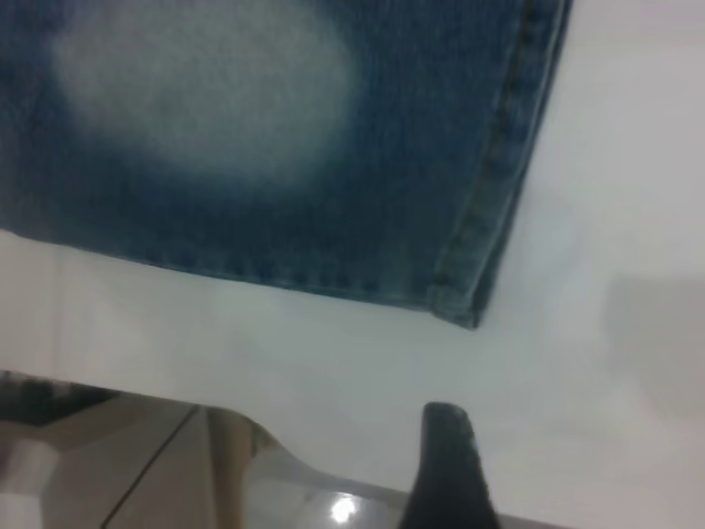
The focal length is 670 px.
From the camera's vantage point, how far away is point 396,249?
11.63 inches

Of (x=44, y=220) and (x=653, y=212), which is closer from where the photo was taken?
(x=653, y=212)

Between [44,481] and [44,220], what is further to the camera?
[44,481]

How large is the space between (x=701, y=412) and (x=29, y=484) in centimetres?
103.0

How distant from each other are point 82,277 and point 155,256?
0.070 meters

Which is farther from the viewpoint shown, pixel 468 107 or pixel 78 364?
pixel 78 364

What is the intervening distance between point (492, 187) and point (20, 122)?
27.6cm

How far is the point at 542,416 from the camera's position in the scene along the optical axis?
28.3 cm

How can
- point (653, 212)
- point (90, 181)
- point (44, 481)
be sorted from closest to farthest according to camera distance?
point (653, 212) < point (90, 181) < point (44, 481)

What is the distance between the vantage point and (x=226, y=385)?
0.355 meters

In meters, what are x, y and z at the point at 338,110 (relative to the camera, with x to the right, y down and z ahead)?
(-0.003, -0.073, 0.306)

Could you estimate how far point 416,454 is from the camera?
1.019 feet

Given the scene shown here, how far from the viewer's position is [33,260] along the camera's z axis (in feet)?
1.334

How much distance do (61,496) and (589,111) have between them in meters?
1.035

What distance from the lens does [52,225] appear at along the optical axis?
0.379 meters

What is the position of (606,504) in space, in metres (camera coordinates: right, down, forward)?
(0.106, 0.095, 0.276)

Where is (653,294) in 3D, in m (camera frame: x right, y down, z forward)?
(0.117, 0.009, 0.258)

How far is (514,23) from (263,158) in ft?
0.424

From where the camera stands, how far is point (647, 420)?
26.4 centimetres

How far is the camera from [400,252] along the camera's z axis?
11.59 inches

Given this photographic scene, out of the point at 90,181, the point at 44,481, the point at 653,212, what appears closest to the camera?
the point at 653,212

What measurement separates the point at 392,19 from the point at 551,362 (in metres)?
0.160

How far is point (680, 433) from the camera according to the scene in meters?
0.260
